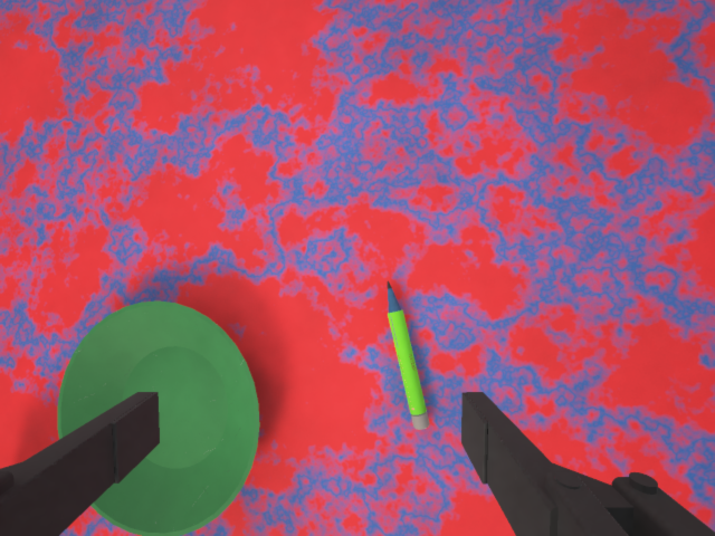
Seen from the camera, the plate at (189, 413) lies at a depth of 25.3 cm.
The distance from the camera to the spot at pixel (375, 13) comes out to 25.2 cm.
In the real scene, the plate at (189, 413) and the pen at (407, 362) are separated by 16.4 cm, point to point.
